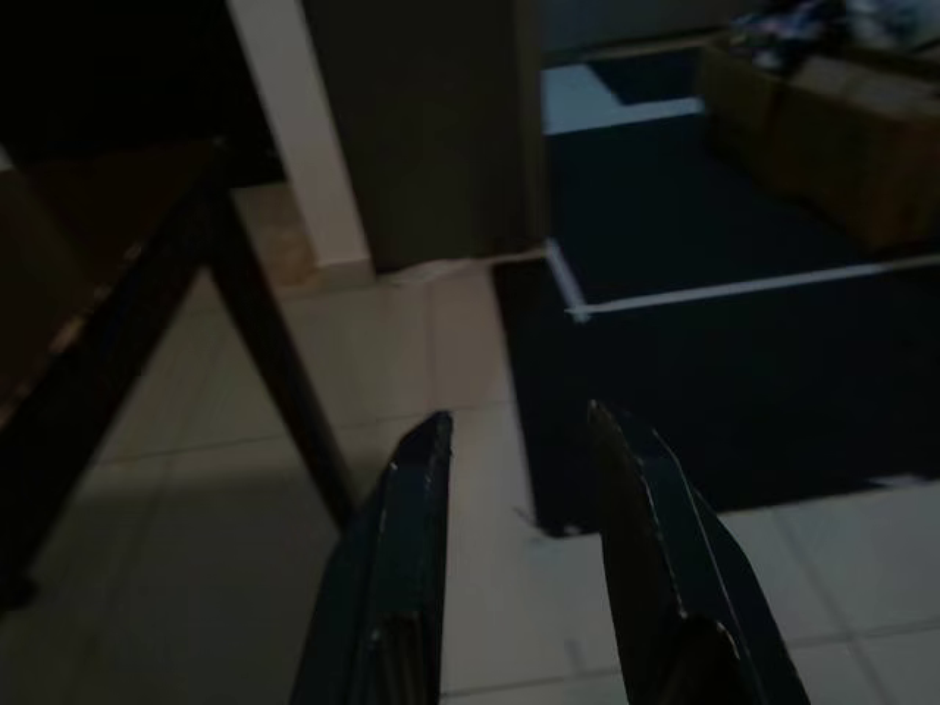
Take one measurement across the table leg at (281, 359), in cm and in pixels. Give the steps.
True span: about 4.8 cm
Endpoints: (259, 369), (297, 353)
Span in the image = sqrt((297 - 259)^2 + (369 - 353)^2) = 41 px
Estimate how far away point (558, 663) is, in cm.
82.5
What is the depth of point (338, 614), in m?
0.067
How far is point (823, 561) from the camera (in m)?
0.886
